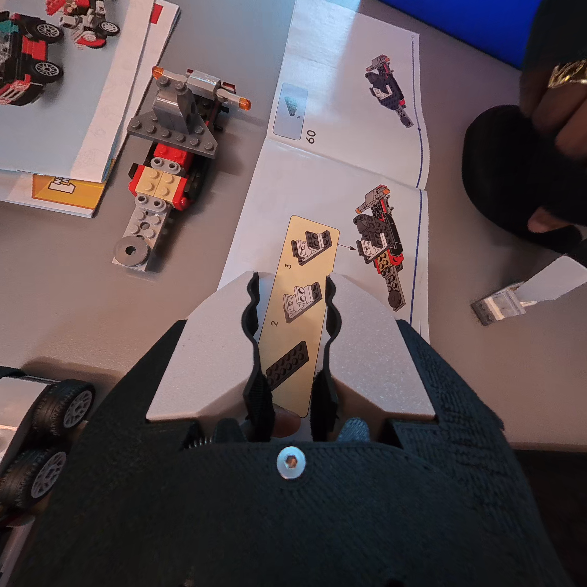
<question>Camera distance of point (425, 266)?</question>
<answer>17.1 centimetres.</answer>
<question>Between point (38, 333) and point (389, 23), which is at greater depth?</question>
<answer>Point (389, 23).</answer>
<question>Estimate the camera's range to point (102, 332).</question>
<answer>12.3 centimetres.</answer>
